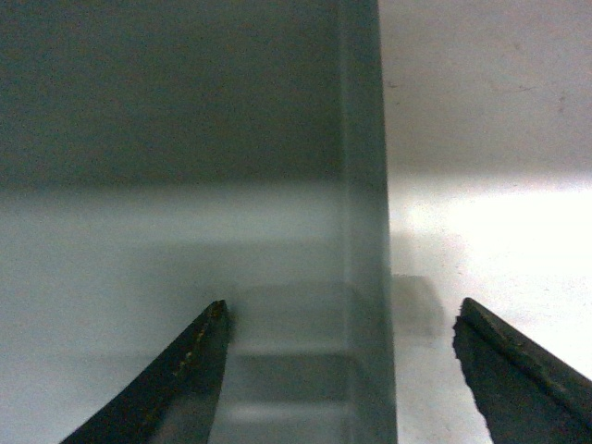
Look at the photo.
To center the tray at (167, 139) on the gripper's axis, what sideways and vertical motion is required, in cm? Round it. 5 cm left and 4 cm up
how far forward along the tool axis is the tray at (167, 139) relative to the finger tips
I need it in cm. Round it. 3 cm
